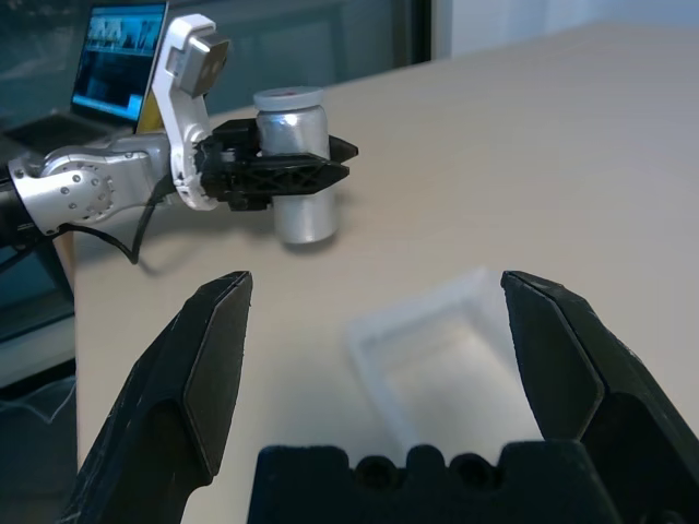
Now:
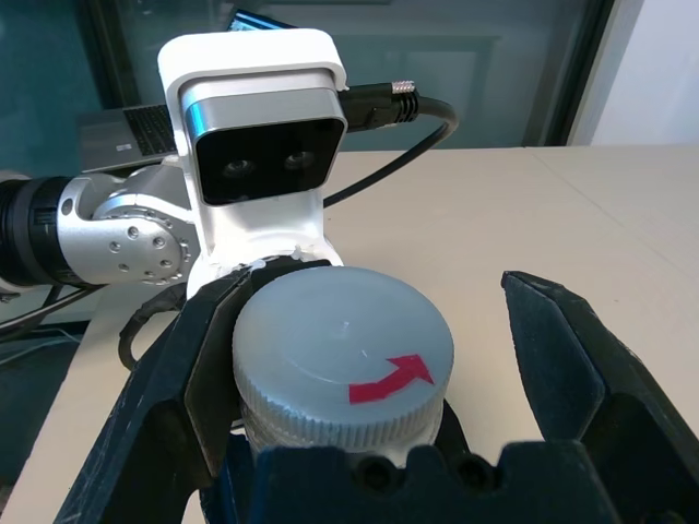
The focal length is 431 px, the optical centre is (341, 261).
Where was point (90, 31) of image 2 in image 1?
out of view
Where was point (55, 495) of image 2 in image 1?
[109, 395]
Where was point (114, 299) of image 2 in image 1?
[82, 265]
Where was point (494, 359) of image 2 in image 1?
[429, 205]
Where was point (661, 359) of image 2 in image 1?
[545, 170]
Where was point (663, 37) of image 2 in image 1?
out of view
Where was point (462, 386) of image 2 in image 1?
[413, 227]
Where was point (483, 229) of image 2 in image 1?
[385, 134]
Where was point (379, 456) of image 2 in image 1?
on the gripper
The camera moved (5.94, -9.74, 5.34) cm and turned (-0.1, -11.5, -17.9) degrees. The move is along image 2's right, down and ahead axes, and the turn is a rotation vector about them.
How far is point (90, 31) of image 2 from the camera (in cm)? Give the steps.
Match in image 1: out of view, so can't triangulate
Estimated depth ~ 93.7 cm
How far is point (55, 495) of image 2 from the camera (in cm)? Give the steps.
Match in image 1: (109, 395)
Lens distortion: small
Without the rotation = (109, 395) rotated by (0.1, 11.5, 17.9) degrees = (184, 324)
Shift in y = 324 - 495 = -171 px
Pixels from centre = 324 - 261 = 63 px
Depth = (focal length * move down - pixels from centre * move ahead) / shift = (431 * (-9.74) - 63 * 5.34) / (-171) = (-4197.94 - 336.42) / (-171) = -4534.36 / (-171) = 26.5 cm
